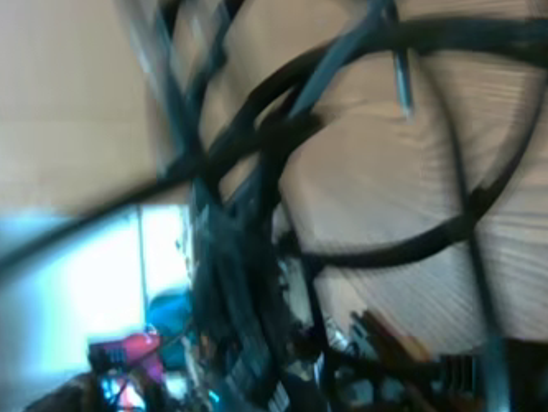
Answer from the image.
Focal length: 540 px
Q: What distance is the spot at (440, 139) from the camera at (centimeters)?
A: ~37.7 cm
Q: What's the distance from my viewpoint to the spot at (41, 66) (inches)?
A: ~31.5 in
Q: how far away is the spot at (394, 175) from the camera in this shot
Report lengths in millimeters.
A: ~449 mm
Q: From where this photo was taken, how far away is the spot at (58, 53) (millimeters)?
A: ~800 mm
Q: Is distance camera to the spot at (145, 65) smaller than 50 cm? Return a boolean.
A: false
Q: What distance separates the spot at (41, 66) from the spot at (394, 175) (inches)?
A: ~23.2 in
